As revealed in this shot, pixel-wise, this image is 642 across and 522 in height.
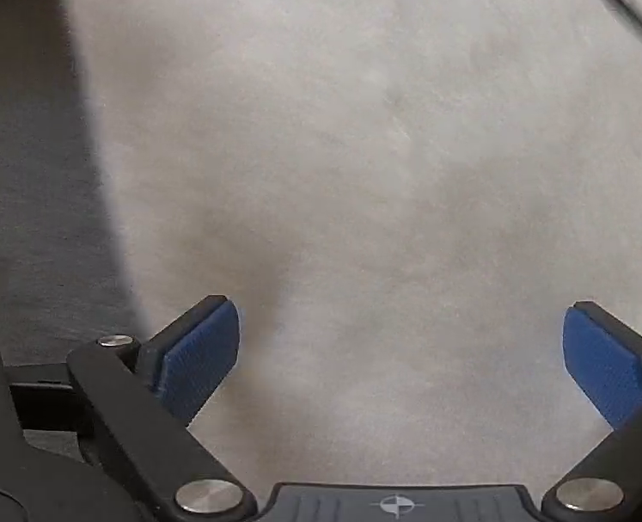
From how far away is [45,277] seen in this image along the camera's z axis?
5.98 inches

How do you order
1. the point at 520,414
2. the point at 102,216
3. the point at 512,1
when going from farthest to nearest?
the point at 512,1 → the point at 102,216 → the point at 520,414

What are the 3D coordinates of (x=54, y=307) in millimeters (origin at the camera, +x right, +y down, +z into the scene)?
(-65, 13, 149)

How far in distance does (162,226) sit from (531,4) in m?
0.136

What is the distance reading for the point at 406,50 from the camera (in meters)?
0.181

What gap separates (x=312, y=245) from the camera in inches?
6.09

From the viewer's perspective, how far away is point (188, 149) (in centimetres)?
16.6

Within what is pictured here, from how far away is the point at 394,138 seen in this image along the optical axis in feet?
0.549

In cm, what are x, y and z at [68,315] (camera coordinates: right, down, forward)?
(-6.1, 1.5, 14.8)

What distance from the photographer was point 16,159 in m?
0.167

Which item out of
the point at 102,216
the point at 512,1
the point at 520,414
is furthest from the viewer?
the point at 512,1

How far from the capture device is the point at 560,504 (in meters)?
0.064

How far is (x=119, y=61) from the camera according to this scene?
0.583ft

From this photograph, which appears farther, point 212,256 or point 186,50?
point 186,50

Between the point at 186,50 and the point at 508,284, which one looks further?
the point at 186,50

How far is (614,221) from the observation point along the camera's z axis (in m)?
0.158

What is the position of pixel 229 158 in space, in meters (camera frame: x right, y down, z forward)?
(-0.024, -0.026, 0.165)

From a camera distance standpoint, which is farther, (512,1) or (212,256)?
(512,1)

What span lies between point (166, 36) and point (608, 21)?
0.144 m

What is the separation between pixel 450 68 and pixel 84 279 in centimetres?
11.7

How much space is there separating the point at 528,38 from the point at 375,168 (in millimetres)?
71

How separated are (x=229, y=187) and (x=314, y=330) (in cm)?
4.3

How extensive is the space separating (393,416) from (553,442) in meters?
0.037
